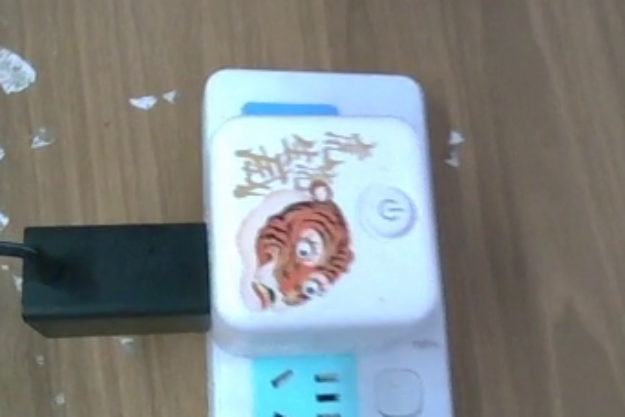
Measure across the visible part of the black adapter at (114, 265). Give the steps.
True size ≈ 3.0 cm
Opposite edges: (113, 226), (117, 334)
Size in pixels = sqrt((117 - 113)^2 + (334 - 226)^2) = 108 px
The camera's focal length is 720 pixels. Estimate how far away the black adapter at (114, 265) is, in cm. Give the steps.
Depth = focal length * true size / size in pixels = 720 * 3.0 / 108 = 20.0 cm
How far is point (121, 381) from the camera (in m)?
0.25
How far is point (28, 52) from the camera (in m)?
0.27
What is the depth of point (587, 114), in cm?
30.7
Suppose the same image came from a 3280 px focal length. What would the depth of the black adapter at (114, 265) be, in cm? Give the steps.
Depth = focal length * true size / size in pixels = 3280 * 3.0 / 108 = 91.1 cm
